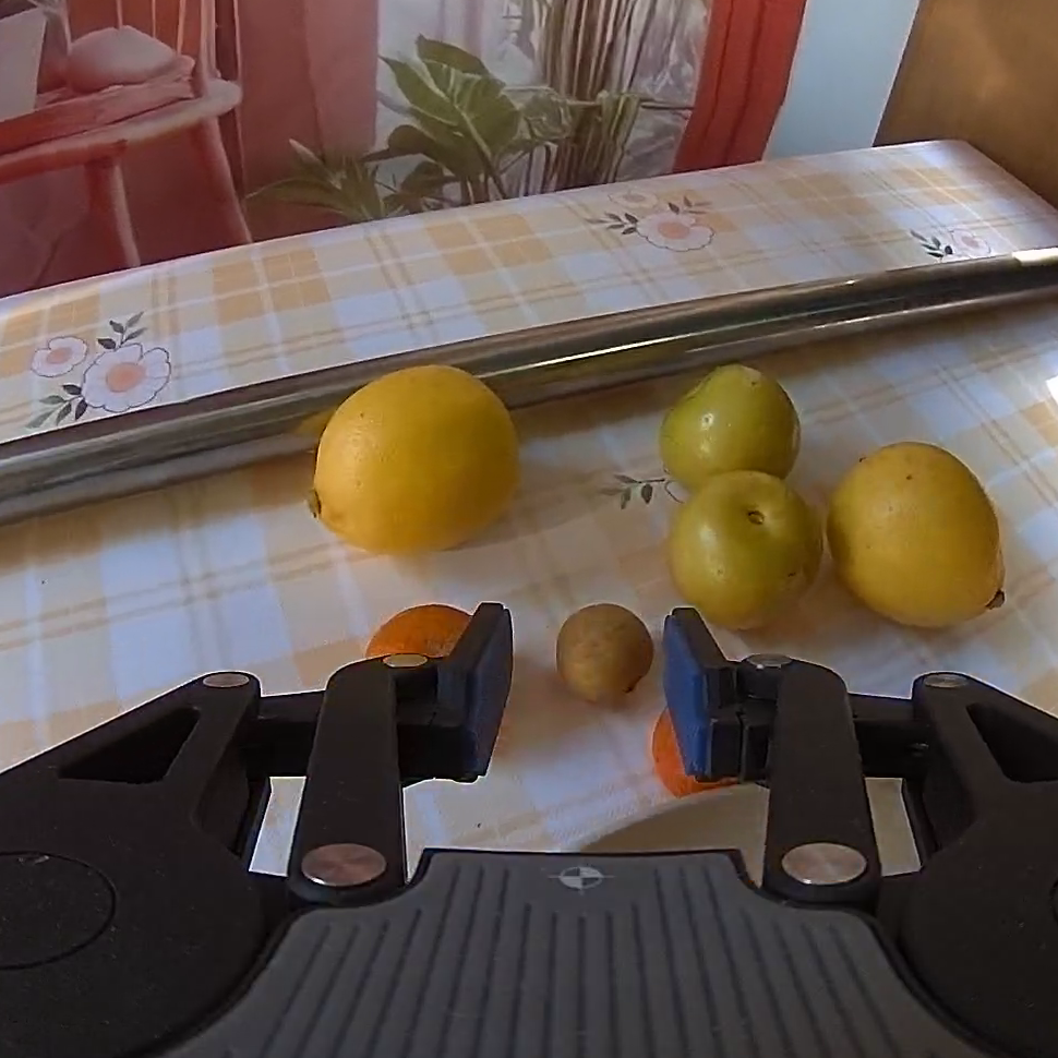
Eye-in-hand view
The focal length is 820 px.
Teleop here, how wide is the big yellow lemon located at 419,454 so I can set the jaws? About 5.9 cm across.
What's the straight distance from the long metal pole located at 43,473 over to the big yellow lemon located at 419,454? Around 13.2 cm, point to point.
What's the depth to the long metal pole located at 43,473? Around 22.6 cm.
